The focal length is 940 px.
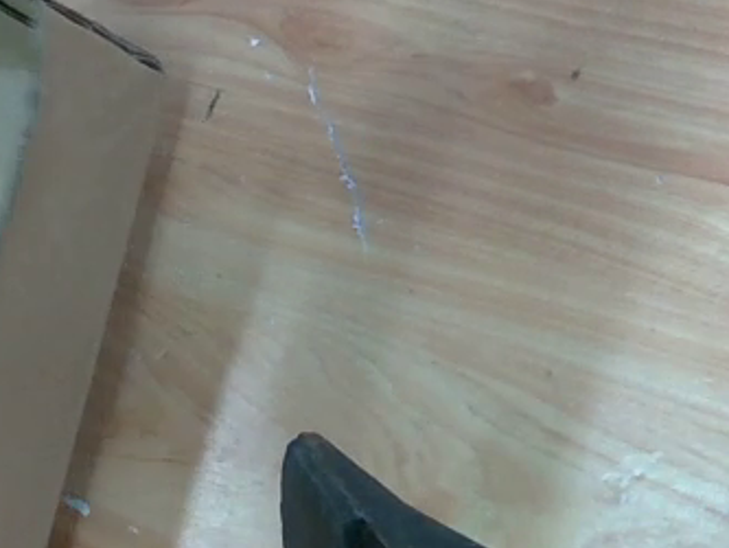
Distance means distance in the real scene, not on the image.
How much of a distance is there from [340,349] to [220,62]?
0.245 feet

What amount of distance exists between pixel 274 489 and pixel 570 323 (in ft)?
0.24

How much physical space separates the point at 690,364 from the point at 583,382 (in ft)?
0.07

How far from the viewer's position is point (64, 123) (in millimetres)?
189

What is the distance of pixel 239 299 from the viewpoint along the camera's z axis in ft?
0.72

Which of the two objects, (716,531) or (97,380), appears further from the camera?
(97,380)

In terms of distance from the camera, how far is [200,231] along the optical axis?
22.3 centimetres

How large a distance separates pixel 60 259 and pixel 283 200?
5.4 cm

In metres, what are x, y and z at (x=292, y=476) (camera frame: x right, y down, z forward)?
(-0.011, 0.029, 0.137)

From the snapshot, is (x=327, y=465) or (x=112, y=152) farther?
(x=112, y=152)

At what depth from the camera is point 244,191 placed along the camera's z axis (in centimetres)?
22.3

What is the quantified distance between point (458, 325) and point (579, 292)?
0.081 ft

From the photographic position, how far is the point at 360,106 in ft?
0.72

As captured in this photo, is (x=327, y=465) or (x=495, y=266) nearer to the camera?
(x=327, y=465)

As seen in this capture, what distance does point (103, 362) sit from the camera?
224mm

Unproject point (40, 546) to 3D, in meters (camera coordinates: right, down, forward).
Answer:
(-0.077, 0.066, 0.213)

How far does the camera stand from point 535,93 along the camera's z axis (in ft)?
0.70

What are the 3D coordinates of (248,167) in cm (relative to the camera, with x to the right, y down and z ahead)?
(-2.8, -2.5, 22.3)

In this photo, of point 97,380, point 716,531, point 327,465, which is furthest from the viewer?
point 97,380

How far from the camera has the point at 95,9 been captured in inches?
9.22

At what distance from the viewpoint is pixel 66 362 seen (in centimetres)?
20.9

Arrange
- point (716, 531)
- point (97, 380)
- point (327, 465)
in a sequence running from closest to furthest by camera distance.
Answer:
point (327, 465)
point (716, 531)
point (97, 380)

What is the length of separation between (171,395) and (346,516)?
0.411ft
